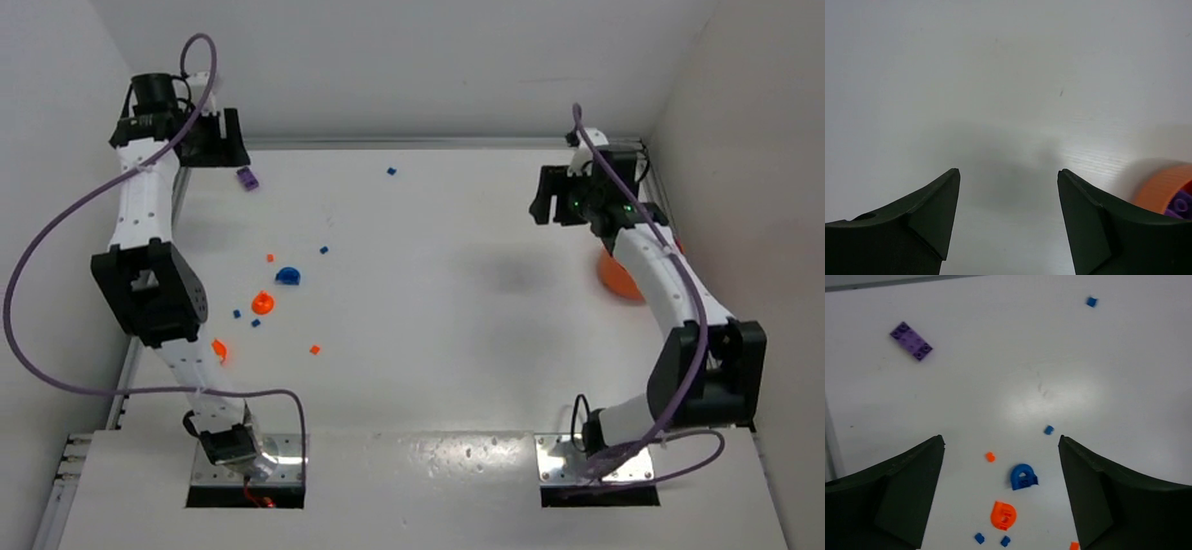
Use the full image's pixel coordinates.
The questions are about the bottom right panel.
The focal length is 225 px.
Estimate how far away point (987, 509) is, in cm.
39.6
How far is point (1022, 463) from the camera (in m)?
0.41
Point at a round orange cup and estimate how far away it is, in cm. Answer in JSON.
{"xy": [1003, 514], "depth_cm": 39.5}
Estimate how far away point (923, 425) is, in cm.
37.6
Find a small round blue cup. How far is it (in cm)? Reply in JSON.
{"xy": [1024, 476], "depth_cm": 40.2}
